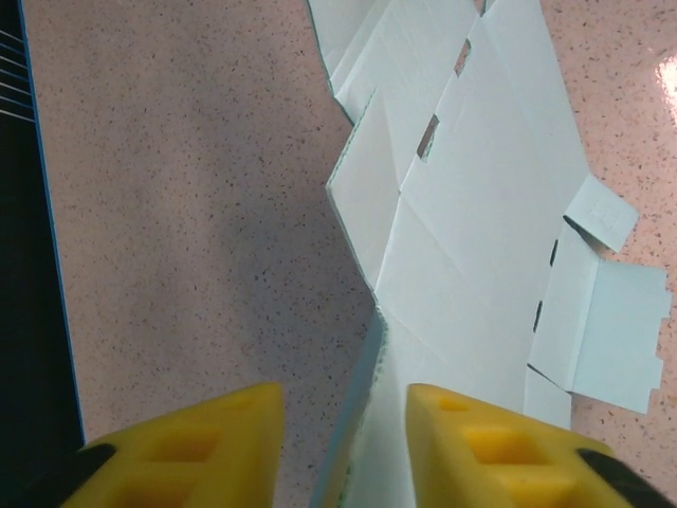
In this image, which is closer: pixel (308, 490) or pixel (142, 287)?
Pixel (308, 490)
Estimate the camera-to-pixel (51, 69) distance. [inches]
19.3 inches
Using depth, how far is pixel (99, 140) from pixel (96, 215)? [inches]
3.3 inches
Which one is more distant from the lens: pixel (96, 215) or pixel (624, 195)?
Pixel (96, 215)
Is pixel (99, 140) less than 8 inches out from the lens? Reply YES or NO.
NO
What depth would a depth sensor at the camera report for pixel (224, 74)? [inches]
15.7 inches
